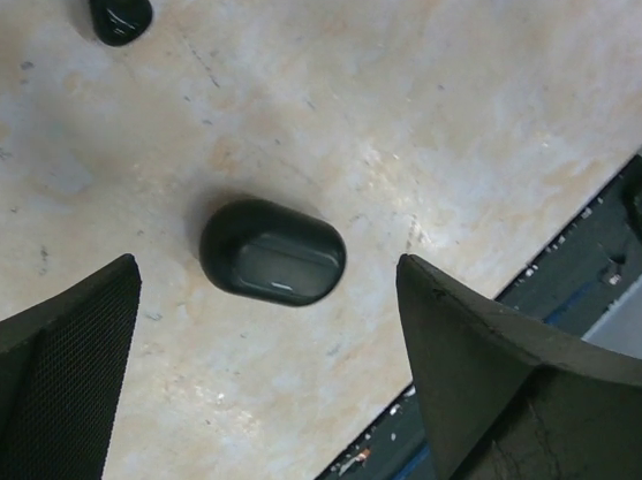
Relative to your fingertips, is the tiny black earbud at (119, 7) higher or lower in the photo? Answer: Higher.
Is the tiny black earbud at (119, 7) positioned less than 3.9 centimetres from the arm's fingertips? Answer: No.
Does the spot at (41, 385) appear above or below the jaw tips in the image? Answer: Below.
